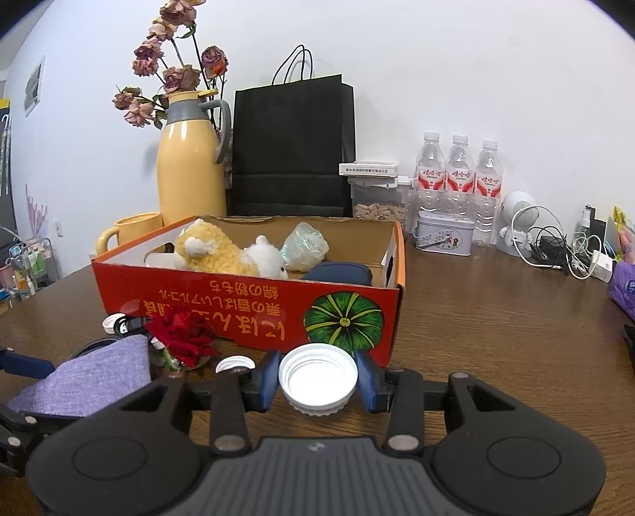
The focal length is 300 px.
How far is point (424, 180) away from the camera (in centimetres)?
53.5

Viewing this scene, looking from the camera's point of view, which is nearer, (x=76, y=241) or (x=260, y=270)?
(x=260, y=270)

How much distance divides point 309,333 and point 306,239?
189mm

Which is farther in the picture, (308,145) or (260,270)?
(308,145)

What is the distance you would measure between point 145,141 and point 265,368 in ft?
3.268

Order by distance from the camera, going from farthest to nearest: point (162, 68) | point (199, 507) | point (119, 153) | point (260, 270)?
point (119, 153) → point (162, 68) → point (260, 270) → point (199, 507)

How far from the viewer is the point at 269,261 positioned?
32.5 centimetres

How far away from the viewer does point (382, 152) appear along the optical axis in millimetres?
589

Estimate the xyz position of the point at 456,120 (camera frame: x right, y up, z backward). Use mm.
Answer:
(293, 353, -504)

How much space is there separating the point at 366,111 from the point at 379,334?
1.801 ft

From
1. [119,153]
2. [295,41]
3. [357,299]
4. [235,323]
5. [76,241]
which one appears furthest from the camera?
[76,241]

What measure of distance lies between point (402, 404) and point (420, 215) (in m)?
0.489

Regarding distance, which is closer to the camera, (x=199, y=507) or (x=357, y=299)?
(x=199, y=507)

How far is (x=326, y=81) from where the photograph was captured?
1.492ft

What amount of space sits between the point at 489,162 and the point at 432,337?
452mm

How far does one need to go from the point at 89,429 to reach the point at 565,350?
357 mm

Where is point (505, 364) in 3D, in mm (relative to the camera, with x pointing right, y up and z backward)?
(165, -69, -217)

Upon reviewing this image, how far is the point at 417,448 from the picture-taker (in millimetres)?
54

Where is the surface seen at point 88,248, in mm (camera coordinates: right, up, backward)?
(-1102, 180, -1089)

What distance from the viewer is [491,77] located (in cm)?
43.2

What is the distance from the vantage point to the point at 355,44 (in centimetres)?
49.4

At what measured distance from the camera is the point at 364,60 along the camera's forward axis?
0.508 metres

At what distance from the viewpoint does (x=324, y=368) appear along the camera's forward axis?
0.442ft
